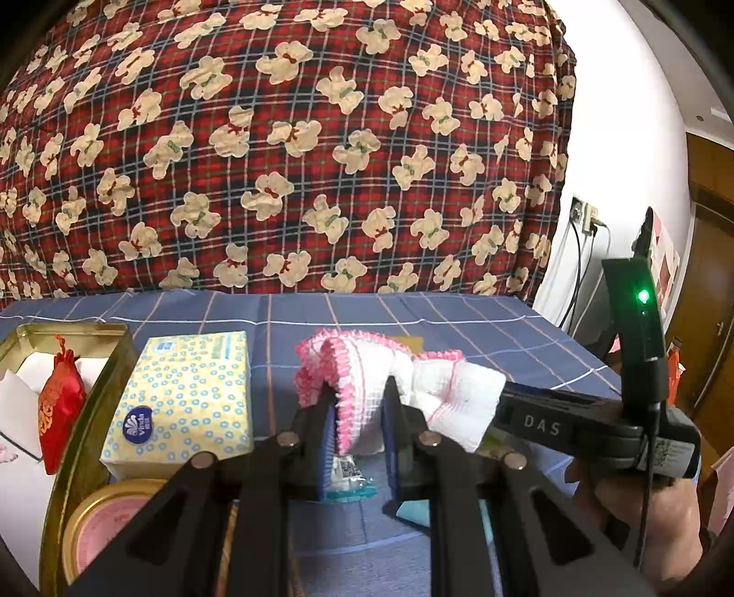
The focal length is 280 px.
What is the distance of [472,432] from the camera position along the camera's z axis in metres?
0.112

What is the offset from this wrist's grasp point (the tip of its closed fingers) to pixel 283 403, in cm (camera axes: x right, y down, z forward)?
(-6.4, 4.2, 9.4)

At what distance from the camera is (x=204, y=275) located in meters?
0.391

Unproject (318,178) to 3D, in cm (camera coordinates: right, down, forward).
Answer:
(-6.0, -19.8, 37.3)

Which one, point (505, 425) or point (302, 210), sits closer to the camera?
point (505, 425)

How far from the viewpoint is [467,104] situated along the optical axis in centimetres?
37.3

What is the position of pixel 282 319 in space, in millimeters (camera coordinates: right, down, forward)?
(-100, 7, 360)

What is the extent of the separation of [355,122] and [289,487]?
0.432 meters

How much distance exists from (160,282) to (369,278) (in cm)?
35.7

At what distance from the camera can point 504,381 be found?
119mm

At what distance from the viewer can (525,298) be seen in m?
0.589

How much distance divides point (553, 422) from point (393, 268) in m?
0.414

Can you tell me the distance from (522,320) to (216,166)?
57.3 centimetres

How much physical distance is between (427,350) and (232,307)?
0.881 feet

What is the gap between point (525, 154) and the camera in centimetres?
44.9

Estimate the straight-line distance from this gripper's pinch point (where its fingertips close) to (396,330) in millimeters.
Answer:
255

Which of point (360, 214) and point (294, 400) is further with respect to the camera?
point (360, 214)

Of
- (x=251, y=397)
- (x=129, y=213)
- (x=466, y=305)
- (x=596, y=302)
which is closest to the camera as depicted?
(x=251, y=397)

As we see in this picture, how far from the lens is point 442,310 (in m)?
0.464

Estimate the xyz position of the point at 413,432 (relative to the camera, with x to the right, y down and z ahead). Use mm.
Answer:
(17, 38, 83)

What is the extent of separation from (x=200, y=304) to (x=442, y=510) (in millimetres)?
393

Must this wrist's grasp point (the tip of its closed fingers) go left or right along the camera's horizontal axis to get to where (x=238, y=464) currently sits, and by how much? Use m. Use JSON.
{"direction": "left", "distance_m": 0.036}

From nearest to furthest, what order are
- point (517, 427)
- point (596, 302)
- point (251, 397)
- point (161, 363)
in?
point (517, 427), point (161, 363), point (251, 397), point (596, 302)

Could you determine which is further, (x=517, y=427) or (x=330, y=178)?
(x=330, y=178)

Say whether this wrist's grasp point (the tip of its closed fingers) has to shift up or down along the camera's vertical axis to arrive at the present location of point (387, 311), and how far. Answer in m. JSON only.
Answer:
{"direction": "up", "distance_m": 0.039}

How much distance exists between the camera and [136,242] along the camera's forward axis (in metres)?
0.314

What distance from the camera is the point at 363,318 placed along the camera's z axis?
40.0 cm
